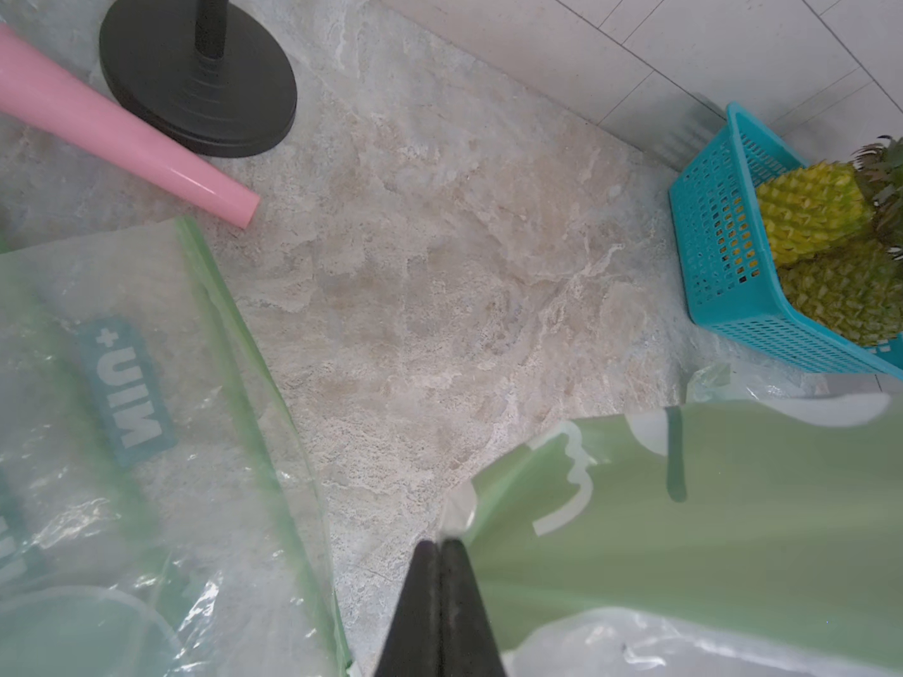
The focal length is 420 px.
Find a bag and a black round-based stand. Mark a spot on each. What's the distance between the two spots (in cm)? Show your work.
Bag: pixel (88, 517), depth ~ 18.9 cm
Black round-based stand: pixel (198, 71), depth ~ 26.4 cm
Offset in the image plane ~ 22.7 cm
Depth offset = 26.4 - 18.9 = 7.5 cm
Total distance = sqrt(offset in the image plane**2 + depth offset**2) = sqrt(22.7**2 + 7.5**2) = 23.9 cm
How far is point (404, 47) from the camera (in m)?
0.386
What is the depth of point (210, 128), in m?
0.260
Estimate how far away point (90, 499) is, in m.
0.191
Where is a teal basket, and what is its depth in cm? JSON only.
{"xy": [738, 303], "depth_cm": 43.7}
